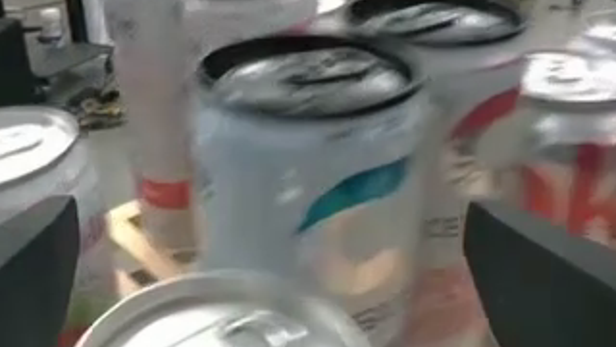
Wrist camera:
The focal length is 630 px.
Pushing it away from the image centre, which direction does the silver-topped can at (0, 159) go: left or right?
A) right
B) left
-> B
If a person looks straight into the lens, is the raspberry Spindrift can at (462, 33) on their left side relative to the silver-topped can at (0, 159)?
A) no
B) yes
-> B
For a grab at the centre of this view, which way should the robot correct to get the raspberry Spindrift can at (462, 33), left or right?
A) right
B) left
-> A
